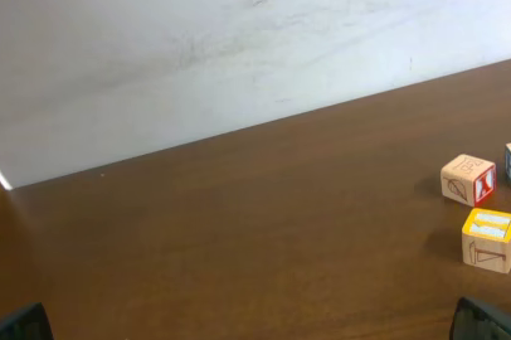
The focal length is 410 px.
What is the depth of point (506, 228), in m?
0.278
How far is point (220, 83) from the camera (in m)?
0.613
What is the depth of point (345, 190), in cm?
42.2
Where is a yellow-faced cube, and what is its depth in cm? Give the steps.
Location: (492, 226)
Endpoints: (485, 268), (494, 211)
Size in pixels = sqrt((494 - 485)^2 + (268 - 211)^2) = 58 px
True size: about 4.1 cm
Depth = focal length * true size / size in pixels = 410 * 4.1 / 58 = 29.0 cm
